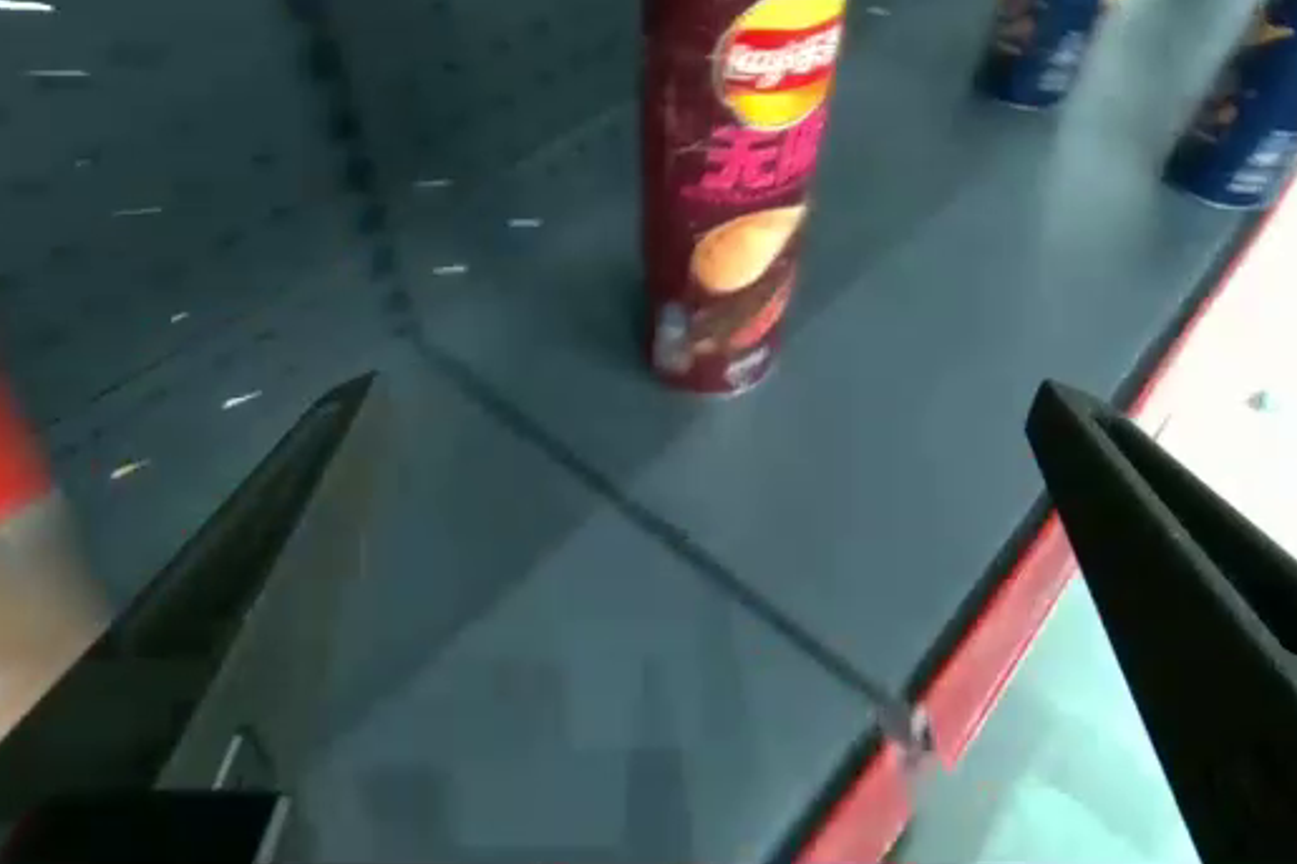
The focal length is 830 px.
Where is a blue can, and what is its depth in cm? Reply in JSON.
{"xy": [1043, 13], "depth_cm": 51.3}
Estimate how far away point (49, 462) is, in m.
0.32
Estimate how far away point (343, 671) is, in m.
0.31
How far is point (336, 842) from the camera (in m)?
0.28
